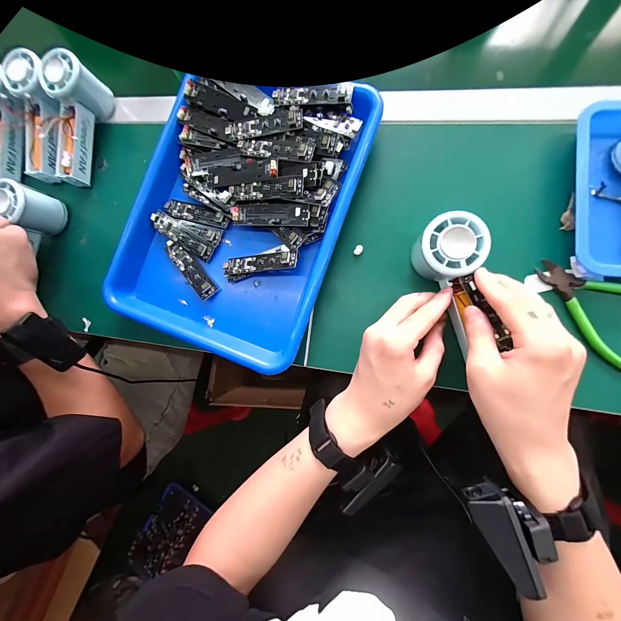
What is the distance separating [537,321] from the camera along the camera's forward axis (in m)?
0.205

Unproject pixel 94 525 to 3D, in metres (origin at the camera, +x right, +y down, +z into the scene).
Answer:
(-0.722, 0.720, 0.940)

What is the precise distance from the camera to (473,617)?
256 millimetres

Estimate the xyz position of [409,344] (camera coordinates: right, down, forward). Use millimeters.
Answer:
(84, 29, 240)

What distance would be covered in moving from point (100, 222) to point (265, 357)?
0.317m

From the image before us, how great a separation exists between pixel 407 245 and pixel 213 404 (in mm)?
586

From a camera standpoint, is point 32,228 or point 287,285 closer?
point 287,285

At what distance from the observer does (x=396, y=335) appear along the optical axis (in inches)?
9.51

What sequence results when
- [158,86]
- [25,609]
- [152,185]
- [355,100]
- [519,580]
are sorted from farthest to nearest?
[25,609]
[158,86]
[152,185]
[355,100]
[519,580]

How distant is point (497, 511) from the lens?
20.1cm

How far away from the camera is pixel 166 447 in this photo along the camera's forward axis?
1.899ft

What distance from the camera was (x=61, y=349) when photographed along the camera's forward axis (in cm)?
32.3

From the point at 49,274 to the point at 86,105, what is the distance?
9.24 inches

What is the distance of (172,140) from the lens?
13.78 inches

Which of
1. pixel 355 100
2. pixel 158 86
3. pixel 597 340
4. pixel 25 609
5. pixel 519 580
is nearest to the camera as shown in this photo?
pixel 519 580

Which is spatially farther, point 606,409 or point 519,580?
point 606,409

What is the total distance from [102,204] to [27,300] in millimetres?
158

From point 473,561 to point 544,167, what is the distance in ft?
1.364

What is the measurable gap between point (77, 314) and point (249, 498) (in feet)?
1.051

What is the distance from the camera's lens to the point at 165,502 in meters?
1.028

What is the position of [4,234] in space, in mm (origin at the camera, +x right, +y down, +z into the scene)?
(-348, -86, 319)

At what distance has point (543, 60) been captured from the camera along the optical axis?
1.939ft

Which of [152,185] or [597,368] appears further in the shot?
[152,185]
